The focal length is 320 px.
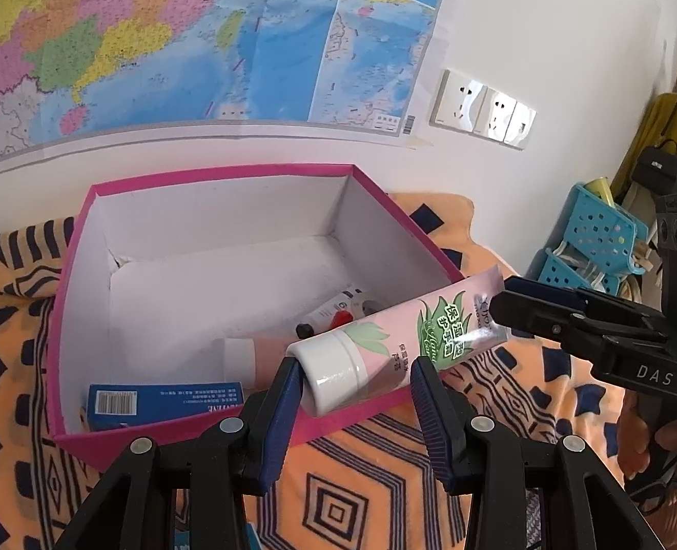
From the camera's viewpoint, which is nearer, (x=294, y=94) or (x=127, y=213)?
(x=127, y=213)

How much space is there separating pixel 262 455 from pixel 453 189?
0.522 m

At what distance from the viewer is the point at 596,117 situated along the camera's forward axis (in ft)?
1.697

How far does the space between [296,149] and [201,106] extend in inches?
4.99

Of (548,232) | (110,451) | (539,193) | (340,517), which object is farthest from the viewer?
(548,232)

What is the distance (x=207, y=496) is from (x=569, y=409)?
0.373 m

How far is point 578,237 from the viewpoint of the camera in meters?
0.689

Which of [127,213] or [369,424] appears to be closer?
[369,424]

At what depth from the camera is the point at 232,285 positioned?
0.318m

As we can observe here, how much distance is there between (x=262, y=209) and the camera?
342 millimetres

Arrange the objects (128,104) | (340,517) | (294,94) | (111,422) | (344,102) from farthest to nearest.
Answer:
(344,102)
(294,94)
(128,104)
(340,517)
(111,422)

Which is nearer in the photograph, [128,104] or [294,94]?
[128,104]

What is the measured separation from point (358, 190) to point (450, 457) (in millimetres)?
318

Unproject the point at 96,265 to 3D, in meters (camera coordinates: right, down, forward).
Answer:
(-0.226, -0.010, 0.231)

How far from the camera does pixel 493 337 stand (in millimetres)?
156

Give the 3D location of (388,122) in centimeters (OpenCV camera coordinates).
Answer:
(6.4, -20.1, 37.8)

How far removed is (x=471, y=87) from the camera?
371 millimetres

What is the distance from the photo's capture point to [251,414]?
83 mm

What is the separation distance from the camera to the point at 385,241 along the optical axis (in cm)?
32.4

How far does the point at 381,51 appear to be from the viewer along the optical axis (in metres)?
0.305

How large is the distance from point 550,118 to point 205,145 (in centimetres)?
61.3

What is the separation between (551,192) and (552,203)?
1.70 inches

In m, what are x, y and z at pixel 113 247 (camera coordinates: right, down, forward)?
(-0.244, -0.031, 0.276)
